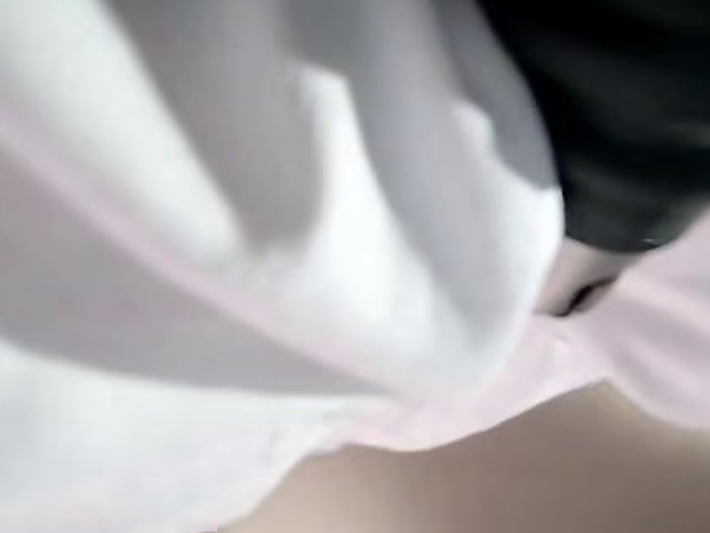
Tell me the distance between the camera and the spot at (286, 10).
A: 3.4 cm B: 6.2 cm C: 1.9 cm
B
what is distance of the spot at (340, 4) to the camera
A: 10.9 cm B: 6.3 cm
B
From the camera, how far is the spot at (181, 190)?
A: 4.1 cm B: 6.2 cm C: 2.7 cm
B
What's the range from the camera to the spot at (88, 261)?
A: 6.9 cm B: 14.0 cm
A
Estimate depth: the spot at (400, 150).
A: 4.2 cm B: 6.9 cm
B
